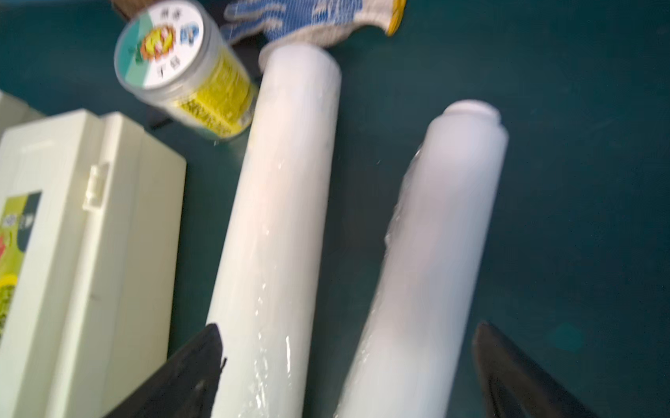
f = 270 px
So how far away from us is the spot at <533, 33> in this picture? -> It's about 23.8 cm away.
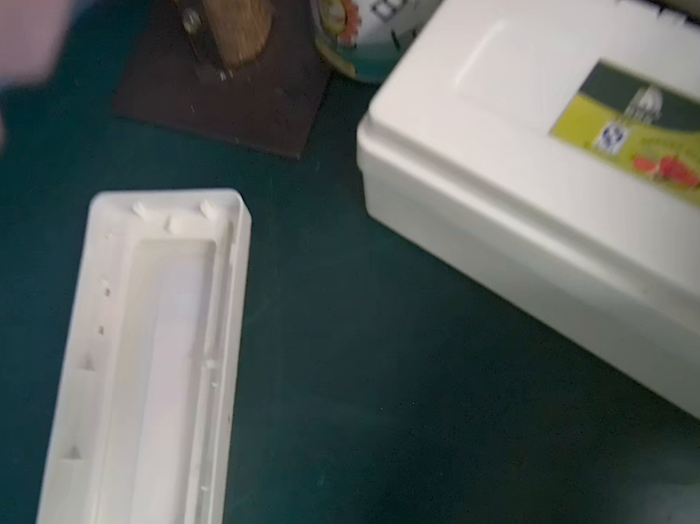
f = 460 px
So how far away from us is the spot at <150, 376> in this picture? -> It's about 24.3 cm away.
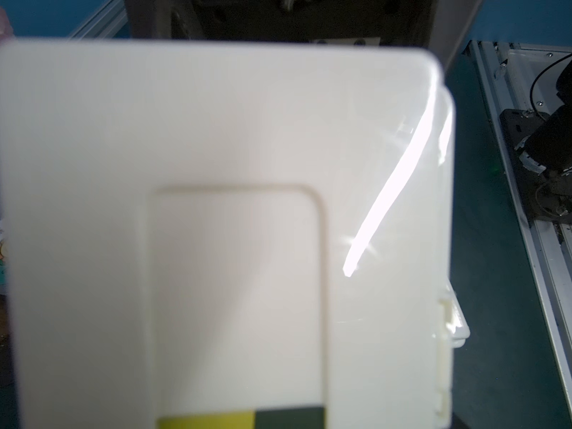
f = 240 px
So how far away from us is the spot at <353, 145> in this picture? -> It's about 4.3 cm away.
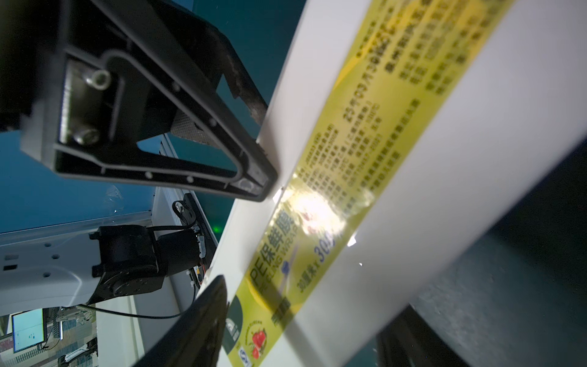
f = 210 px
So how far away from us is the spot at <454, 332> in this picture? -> It's about 12.5 cm away.
